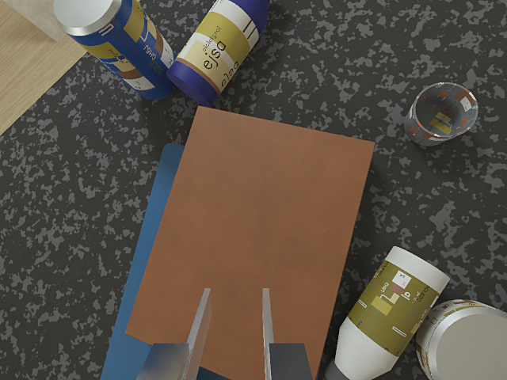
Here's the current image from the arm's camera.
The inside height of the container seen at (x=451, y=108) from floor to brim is 1.3 in.
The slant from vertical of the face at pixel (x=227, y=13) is 80°.
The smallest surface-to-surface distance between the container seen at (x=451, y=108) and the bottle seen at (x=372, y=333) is 4.1 in.
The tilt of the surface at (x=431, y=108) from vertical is 90°.
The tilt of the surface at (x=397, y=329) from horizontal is 11°.
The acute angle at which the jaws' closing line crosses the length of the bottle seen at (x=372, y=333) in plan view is 55°.
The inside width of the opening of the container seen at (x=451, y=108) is 1.9 in.
